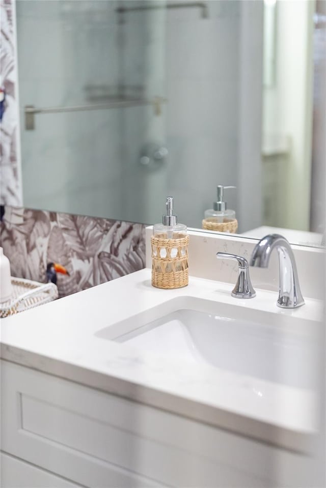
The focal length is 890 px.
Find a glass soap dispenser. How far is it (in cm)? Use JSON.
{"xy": [169, 251], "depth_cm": 173.0}
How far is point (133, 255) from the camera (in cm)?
192.9
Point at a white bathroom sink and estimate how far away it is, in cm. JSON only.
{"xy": [223, 338], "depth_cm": 162.5}
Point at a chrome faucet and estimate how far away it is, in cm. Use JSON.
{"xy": [285, 268], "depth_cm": 160.4}
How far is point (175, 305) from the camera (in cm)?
168.4
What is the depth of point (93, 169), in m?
2.016
